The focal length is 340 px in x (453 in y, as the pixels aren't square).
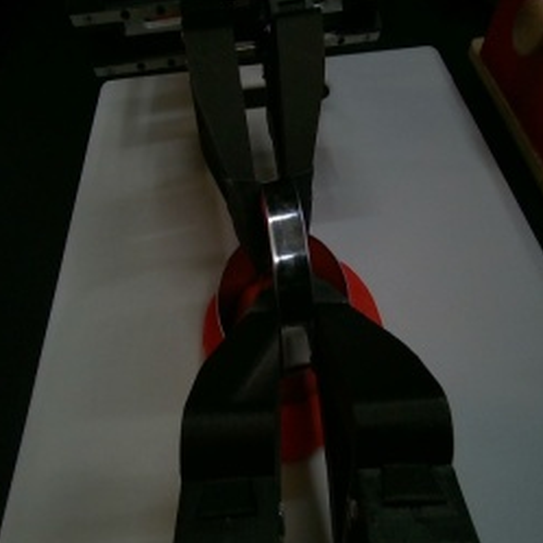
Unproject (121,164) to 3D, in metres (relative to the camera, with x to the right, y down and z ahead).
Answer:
(-0.102, -0.054, 0.229)

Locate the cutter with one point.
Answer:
(280, 234)

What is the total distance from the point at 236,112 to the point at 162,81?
0.505ft

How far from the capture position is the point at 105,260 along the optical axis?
196mm

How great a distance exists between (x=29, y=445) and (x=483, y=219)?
25.6cm

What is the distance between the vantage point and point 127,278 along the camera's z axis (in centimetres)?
19.0

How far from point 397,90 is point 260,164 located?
0.372ft

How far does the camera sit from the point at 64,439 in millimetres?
153

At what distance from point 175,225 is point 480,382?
17.6 cm

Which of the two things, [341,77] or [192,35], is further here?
[341,77]

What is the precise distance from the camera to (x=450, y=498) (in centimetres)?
6.6

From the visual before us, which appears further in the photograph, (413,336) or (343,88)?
(343,88)

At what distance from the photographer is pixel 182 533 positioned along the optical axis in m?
0.06

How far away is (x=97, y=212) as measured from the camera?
0.21 m

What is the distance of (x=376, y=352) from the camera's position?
0.09m

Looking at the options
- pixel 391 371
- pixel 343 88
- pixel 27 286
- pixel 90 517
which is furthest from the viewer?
pixel 343 88

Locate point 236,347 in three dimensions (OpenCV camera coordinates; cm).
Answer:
(-1.0, 1.7, 9.9)

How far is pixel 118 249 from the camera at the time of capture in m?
0.20
